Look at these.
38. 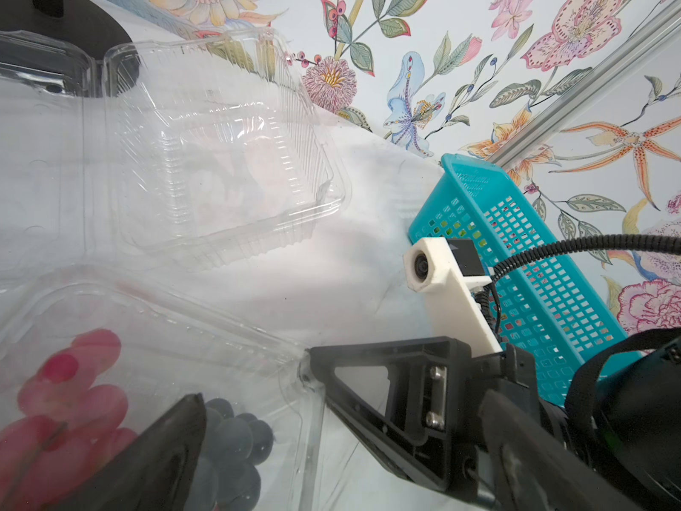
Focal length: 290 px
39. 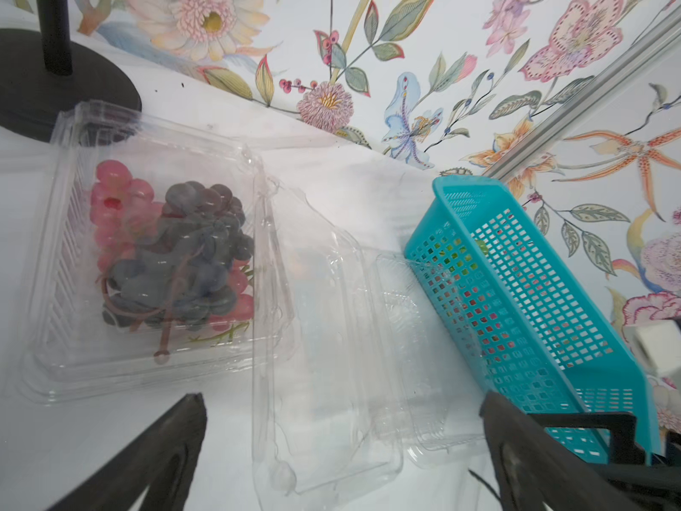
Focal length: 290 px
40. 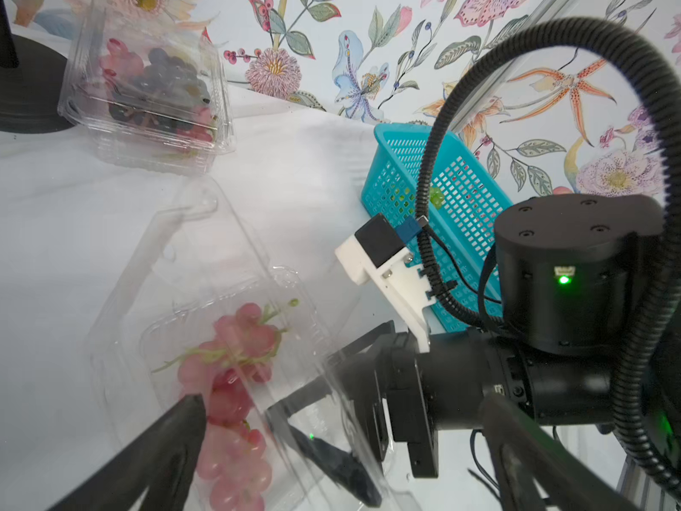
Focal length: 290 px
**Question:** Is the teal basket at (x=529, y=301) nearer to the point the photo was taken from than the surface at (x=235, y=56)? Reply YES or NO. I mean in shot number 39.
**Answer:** NO

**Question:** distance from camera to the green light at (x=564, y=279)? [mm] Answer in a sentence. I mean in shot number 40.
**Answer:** I'd estimate 121 mm.

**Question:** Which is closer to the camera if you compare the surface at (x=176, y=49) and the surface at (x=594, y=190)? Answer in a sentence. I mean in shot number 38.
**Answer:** The surface at (x=176, y=49) is closer.

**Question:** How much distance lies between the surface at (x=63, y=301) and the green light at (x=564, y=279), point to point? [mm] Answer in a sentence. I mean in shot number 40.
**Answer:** The distance is about 307 mm.

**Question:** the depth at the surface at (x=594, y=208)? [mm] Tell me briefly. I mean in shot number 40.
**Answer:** 133 mm or so.

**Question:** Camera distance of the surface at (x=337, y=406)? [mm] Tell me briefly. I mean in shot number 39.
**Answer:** About 242 mm.

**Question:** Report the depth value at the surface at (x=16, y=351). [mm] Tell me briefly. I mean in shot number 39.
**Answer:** 159 mm.

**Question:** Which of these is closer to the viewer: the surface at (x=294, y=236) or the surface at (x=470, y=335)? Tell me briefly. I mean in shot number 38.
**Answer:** Closer: the surface at (x=470, y=335)

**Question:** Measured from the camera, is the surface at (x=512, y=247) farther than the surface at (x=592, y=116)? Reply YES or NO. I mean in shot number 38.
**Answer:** NO

